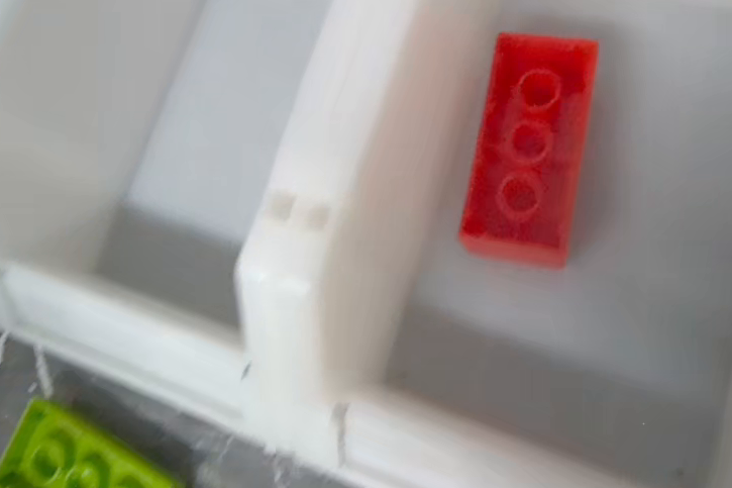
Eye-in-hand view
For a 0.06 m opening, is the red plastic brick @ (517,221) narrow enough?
yep

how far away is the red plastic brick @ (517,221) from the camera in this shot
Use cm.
20.1 cm

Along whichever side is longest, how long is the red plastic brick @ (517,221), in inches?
2.6 in

